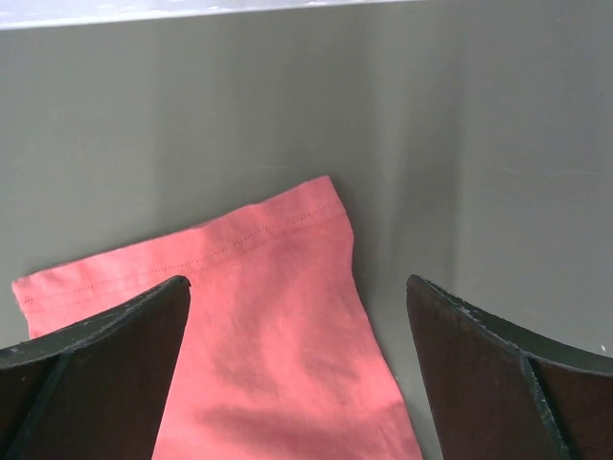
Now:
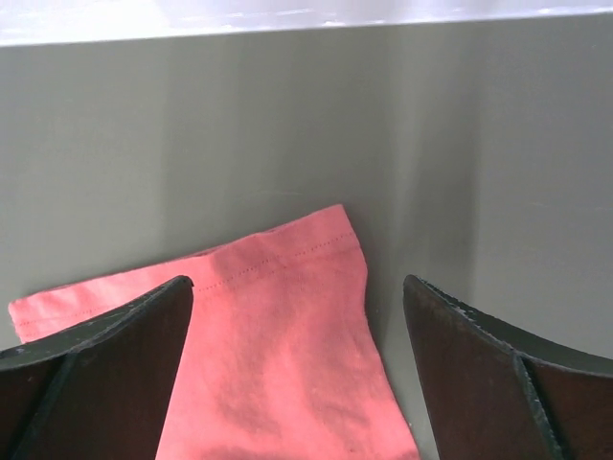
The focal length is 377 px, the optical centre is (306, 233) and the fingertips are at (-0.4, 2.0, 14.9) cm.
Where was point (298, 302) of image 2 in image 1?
[289, 268]
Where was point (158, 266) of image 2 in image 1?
[156, 241]
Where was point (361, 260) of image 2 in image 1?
[348, 227]
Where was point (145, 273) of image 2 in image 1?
[143, 248]
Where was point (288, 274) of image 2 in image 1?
[279, 243]
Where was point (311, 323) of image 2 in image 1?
[303, 287]
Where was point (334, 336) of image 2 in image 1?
[324, 299]
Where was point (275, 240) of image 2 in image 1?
[266, 211]
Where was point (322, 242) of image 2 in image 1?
[310, 212]
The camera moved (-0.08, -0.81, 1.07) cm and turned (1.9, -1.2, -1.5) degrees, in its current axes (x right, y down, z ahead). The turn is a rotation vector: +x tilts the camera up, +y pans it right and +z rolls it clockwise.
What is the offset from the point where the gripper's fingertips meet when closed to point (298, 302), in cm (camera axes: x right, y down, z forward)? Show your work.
Same point in image 1: (289, 268)
Lens distortion: small
Corrected for the turn = (289, 268) rotated by (-1.9, 1.2, 1.5) degrees = (296, 280)
Parallax in y = 280 − 302 = -22 px
Pixels from centre = 280 − 233 = 47 px
Depth = (focal length × move down − pixels from centre × move ahead) / parallax = (377 × (-0.81) − 47 × 1.07) / (-22) = (-305.37 − 50.29) / (-22) = -355.66 / (-22) = 16.2 cm
Right of the camera = (x − centre x) × depth / focal length = (298 − 306) × 16.2 / 377 = -0.3 cm
Down from the camera = (y − centre y) × depth / focal length = (302 − 233) × 16.2 / 377 = 3.0 cm
Offset = (right, down, depth) − fingertips = (-0.3, 3.0, 16.2) − (-0.4, 2.0, 14.9) = (0.1, 1.0, 1.3) cm
Is that point where the fingertips would close? maybe
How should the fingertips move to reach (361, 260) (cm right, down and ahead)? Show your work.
Same point in image 1: (348, 227)
Lens distortion: small
Corrected for the turn = (348, 227) rotated by (-1.9, 1.2, 1.5) degrees = (356, 241)
Parallax in y = 241 − 260 = -19 px
Pixels from centre = 241 − 233 = 8 px
Depth = (focal length × move down − pixels from centre × move ahead) / parallax = (377 × (-0.81) − 8 × 1.07) / (-19) = (-305.37 − 8.56) / (-19) = -313.93 / (-19) = 16.5 cm
Right of the camera = (x − centre x) × depth / focal length = (361 − 306) × 16.5 / 377 = 2.4 cm
Down from the camera = (y − centre y) × depth / focal length = (260 − 233) × 16.5 / 377 = 1.2 cm
Offset = (right, down, depth) − fingertips = (2.4, 1.2, 16.5) − (-0.4, 2.0, 14.9) = (2.8, -0.8, 1.6) cm
Is that point where the fingertips would close? no
